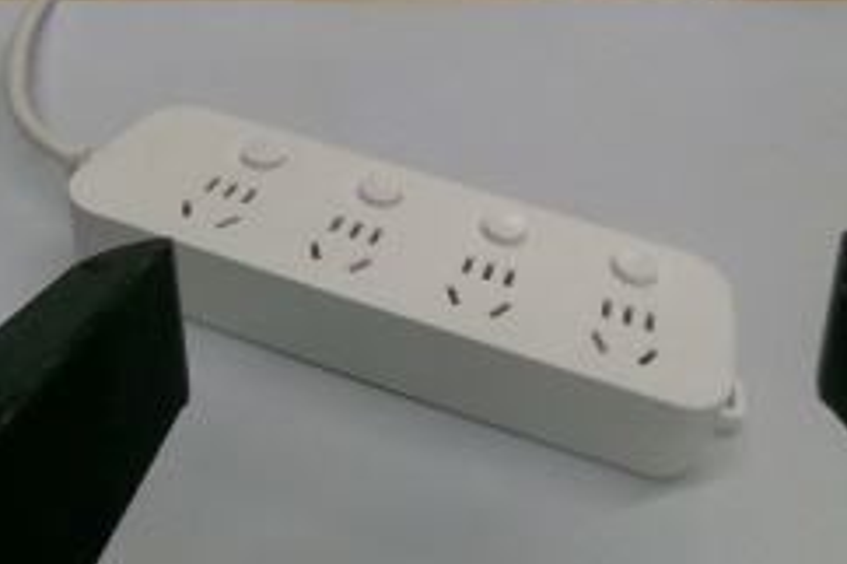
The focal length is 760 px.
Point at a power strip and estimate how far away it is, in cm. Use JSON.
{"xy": [540, 324], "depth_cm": 21.1}
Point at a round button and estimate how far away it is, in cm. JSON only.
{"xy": [635, 267], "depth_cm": 23.2}
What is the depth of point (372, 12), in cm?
43.4
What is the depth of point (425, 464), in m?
0.206
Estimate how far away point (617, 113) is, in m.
0.377
